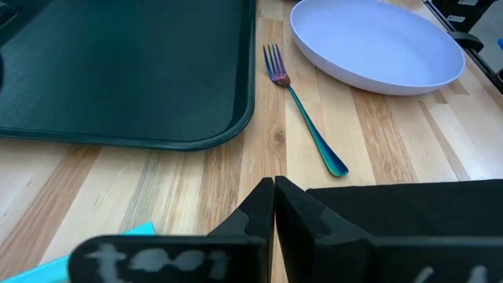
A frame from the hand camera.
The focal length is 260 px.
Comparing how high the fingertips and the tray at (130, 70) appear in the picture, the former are lower.
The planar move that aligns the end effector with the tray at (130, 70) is 6 in to the left and 1 in up.
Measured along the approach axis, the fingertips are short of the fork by 10 in.
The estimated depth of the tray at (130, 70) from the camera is 12 in.
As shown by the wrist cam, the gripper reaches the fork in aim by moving up.
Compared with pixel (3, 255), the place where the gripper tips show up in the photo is higher.
